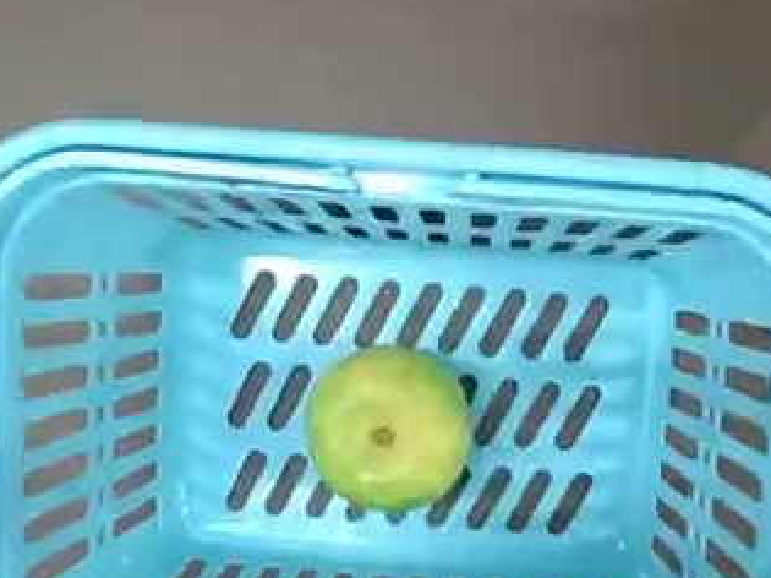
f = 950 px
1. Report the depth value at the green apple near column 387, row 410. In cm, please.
Somewhere near 44.1 centimeters.
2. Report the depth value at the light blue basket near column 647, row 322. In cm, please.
Somewhere near 49.5 centimeters.
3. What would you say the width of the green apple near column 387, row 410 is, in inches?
3.0 inches or so.
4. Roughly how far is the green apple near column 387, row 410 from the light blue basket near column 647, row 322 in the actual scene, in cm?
About 14.9 centimeters, straight-line.
